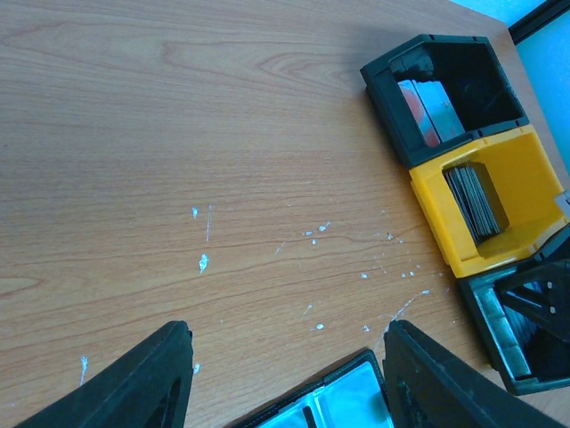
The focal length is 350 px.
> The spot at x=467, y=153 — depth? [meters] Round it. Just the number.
0.34
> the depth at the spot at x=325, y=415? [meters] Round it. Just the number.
0.25
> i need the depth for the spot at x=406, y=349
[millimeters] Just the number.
80
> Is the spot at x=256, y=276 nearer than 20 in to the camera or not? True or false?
True.
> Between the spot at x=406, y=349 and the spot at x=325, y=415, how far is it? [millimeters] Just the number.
210
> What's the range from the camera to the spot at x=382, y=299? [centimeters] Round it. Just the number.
32
